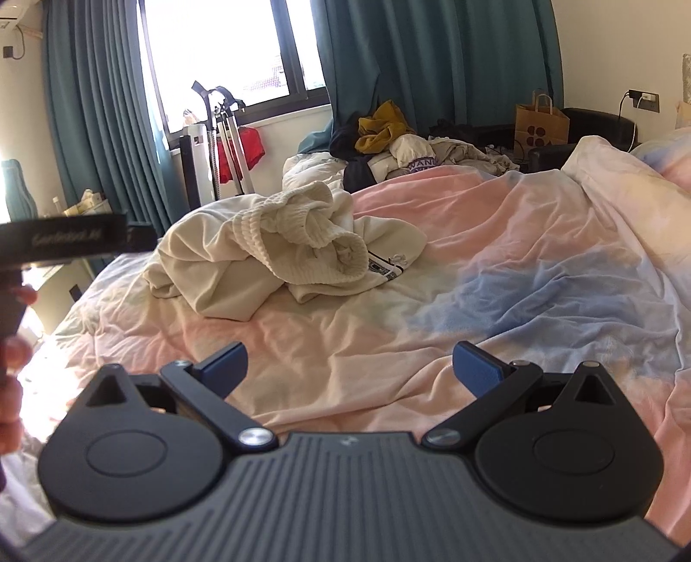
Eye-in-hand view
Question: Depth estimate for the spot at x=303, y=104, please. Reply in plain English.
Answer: Measured from the camera, the spot at x=303, y=104 is 157 cm away.

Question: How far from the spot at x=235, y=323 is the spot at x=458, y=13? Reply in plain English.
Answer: The spot at x=458, y=13 and the spot at x=235, y=323 are 179 cm apart.

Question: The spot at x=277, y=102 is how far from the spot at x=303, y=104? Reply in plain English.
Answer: The Euclidean distance from the spot at x=303, y=104 to the spot at x=277, y=102 measures 15 cm.

